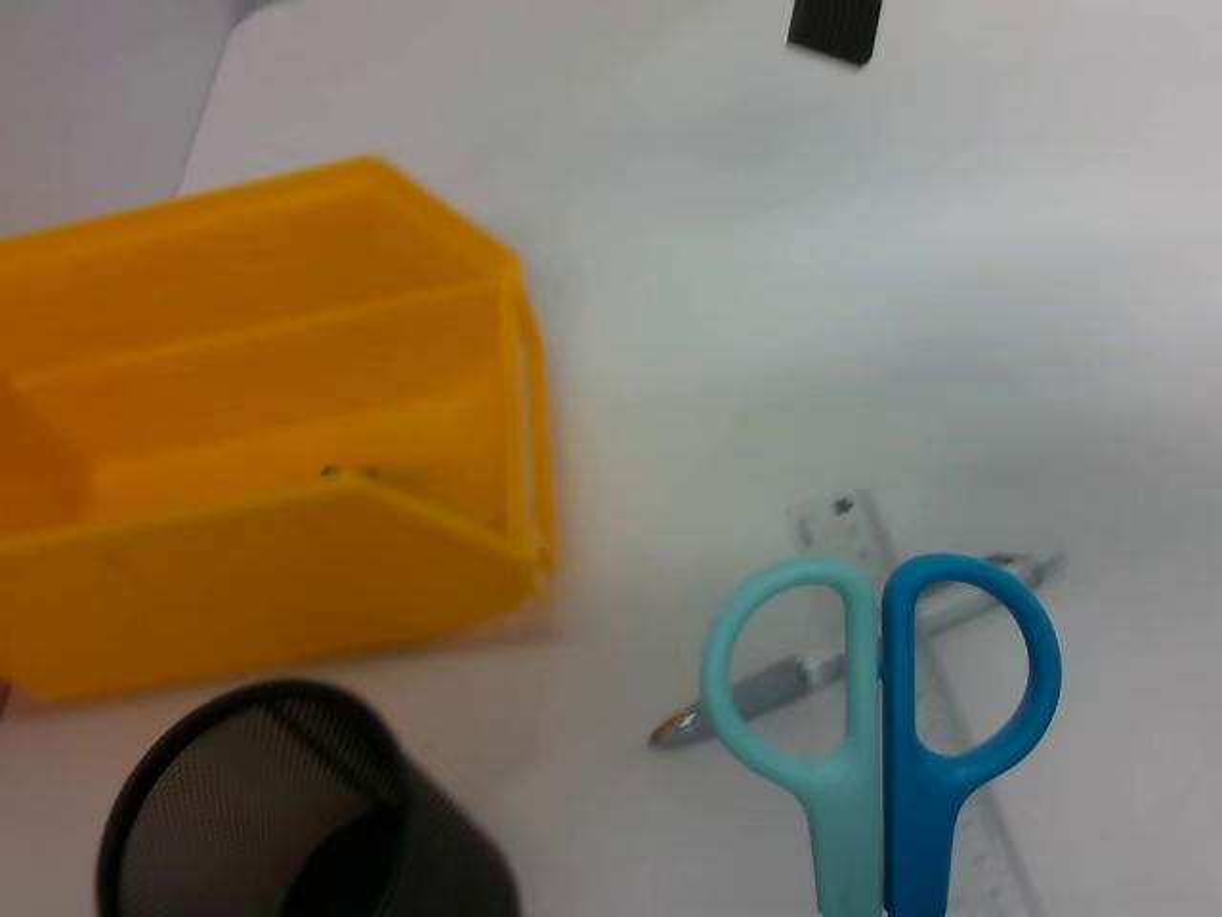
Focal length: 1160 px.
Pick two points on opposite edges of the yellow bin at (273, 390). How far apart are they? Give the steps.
Physical span ≈ 16.6 cm
Opposite edges: (216, 193), (297, 660)
Apparent span = sqrt((297 - 216)^2 + (660 - 193)^2) = 474 px
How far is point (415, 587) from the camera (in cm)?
37.8
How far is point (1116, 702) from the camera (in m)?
0.359
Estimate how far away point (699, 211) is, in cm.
52.0
